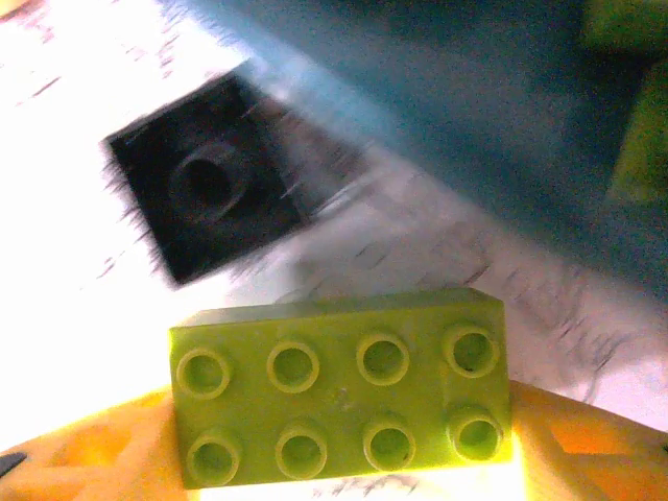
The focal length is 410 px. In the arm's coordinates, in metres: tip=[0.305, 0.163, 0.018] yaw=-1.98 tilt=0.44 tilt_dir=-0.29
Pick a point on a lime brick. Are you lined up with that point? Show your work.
Lime brick: at (386, 383)
Spot straight below the gripper: (342, 405)
Error right in the picture ≈ 0.009 m
Error up in the picture ≈ 0.012 m
Picture right, in the arm's axes = (cos(yaw), sin(yaw)) = (cos(-1.98), sin(-1.98)) = (-0.398, -0.917)
Picture up, in the arm's axes = (-sin(yaw), cos(yaw)) = (0.917, -0.398)
Move = error right * picture right + error up * picture up = 0.009 * (-0.398, -0.917) + 0.012 * (0.917, -0.398) = (0.007, -0.013) m
Goal = tip + move = (0.305, 0.163) + (0.007, -0.013) = (0.312, 0.150) m
Distance to move = sqrt(0.007^2 + (-0.013)^2) = 0.015 m
Lined up (within 0.02 m)? 0.015 < 0.02, so yes
